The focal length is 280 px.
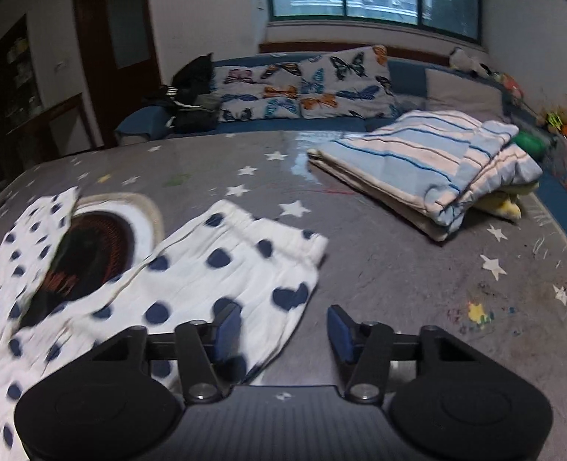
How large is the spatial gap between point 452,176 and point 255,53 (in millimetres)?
1966

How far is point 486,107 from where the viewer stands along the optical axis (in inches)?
51.26

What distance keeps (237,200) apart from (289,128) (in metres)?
1.181

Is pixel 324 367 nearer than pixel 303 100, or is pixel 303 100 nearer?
pixel 324 367

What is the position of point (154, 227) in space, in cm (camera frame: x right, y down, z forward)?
(-12.9, -0.4, 25.5)

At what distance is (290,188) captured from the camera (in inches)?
11.35

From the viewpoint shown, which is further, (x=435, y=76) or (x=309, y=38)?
(x=309, y=38)

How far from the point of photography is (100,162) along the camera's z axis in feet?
1.421

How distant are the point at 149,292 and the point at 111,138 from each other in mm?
2799

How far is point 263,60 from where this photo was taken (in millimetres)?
1537

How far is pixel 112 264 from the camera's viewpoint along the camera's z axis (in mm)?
222

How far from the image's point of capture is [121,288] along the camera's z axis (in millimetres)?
191

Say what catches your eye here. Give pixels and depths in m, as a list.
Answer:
- round inset hob [86,254]: 0.236 m
- butterfly-print sofa [302,86]: 1.514 m
- folded blue striped blanket [432,164]: 0.221 m

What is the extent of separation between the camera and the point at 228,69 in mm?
1560

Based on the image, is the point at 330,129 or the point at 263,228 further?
the point at 330,129

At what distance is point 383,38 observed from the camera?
5.841 feet

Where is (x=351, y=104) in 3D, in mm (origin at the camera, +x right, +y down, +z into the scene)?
(398, -744, 1479)

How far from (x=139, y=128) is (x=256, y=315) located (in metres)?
1.394
